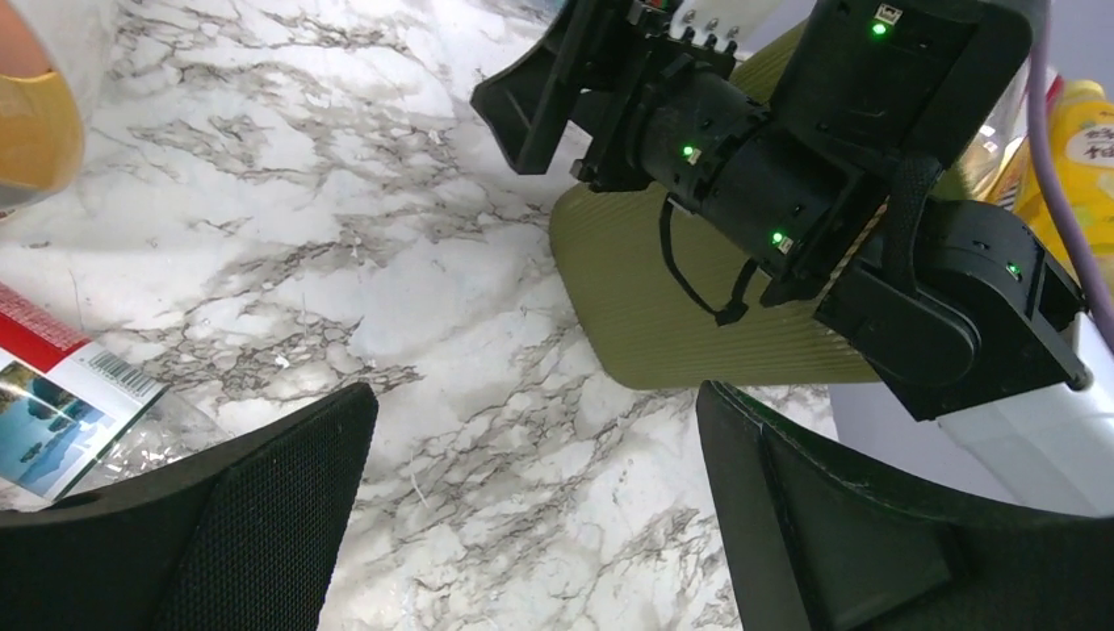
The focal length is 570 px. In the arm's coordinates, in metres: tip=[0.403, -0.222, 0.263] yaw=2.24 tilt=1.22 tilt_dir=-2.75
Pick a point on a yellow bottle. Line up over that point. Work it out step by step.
Yellow bottle: pixel (1080, 121)
Spot straight below the gripper: (294, 436)
Gap right in the picture: about 0.354 m
Gap up in the picture: about 0.187 m
Picture right, in the arm's axes = (cos(yaw), sin(yaw)) = (cos(2.24), sin(2.24)) = (-0.620, 0.784)
Picture up, in the arm's axes = (-sin(yaw), cos(yaw)) = (-0.784, -0.620)
Move = gap right * picture right + gap up * picture up = 0.354 * (-0.620, 0.784) + 0.187 * (-0.784, -0.620) = (-0.366, 0.162) m
Goal = tip + move = (0.403, -0.222) + (-0.366, 0.162) = (0.037, -0.060) m
Length of the move = sqrt((-0.366)^2 + 0.162^2) = 0.400 m
Lined up before moving (within 0.02 m)? 0.400 >= 0.02, so no
